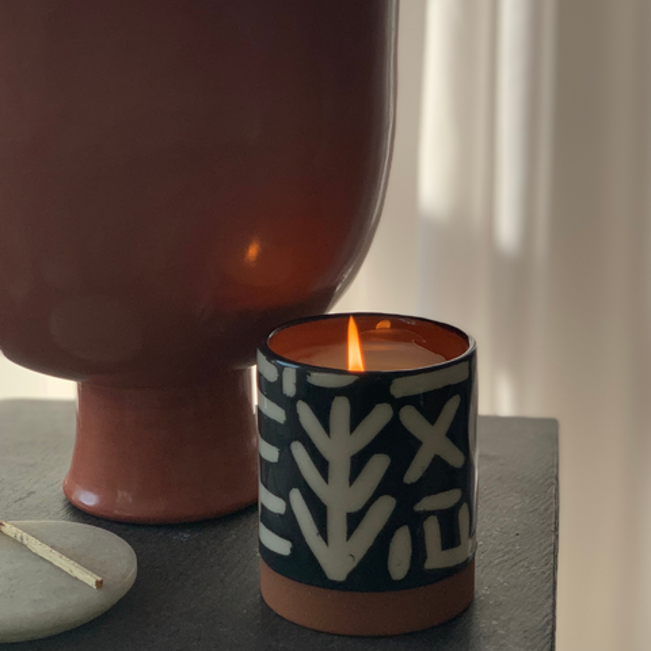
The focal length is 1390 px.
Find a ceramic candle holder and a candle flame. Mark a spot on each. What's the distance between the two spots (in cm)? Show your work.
Ceramic candle holder: at (366, 478), depth ≈ 48.8 cm
Candle flame: at (354, 347), depth ≈ 53.5 cm
Difference across the image ≈ 4.5 cm
Depth difference = 53.5 − 48.8 = 4.7 cm
Distance = √(difference across the image² + depth difference²) = √(4.5² + 4.7²) = 6.5 cm
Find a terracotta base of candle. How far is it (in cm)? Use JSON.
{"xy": [366, 604], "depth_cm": 49.8}
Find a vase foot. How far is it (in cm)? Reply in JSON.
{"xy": [164, 452], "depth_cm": 59.2}
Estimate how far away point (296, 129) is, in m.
0.522
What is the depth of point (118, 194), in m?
0.504
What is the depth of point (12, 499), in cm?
63.1
